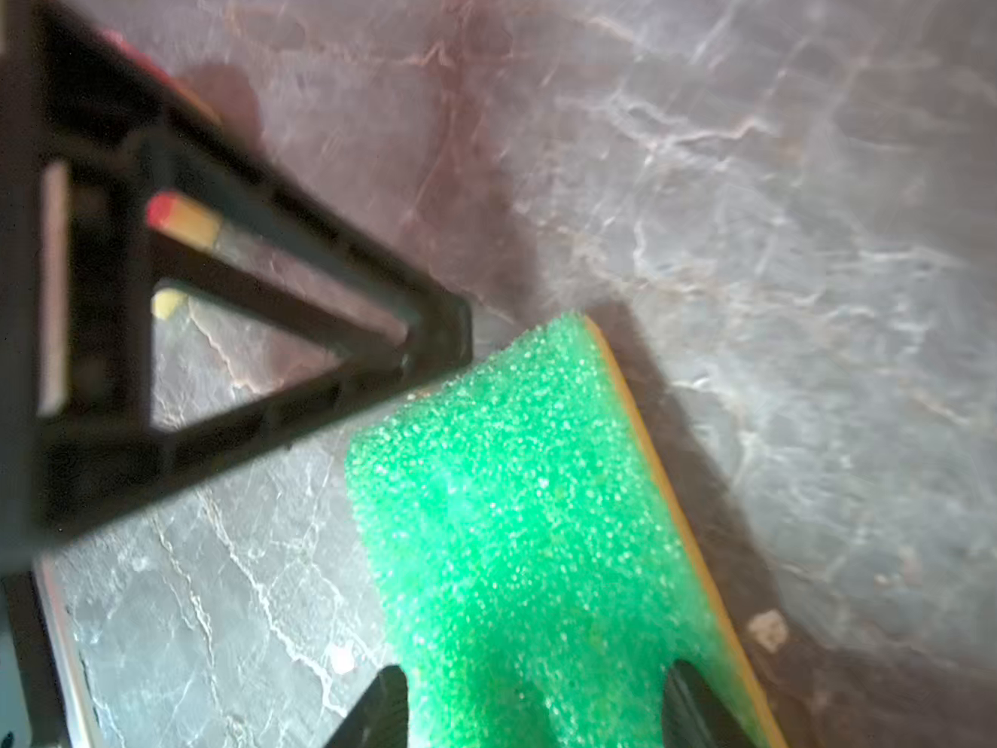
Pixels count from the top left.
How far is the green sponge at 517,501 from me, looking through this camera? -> 11.6 cm
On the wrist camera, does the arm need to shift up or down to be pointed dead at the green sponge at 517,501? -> up
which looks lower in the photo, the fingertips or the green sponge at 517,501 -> the fingertips
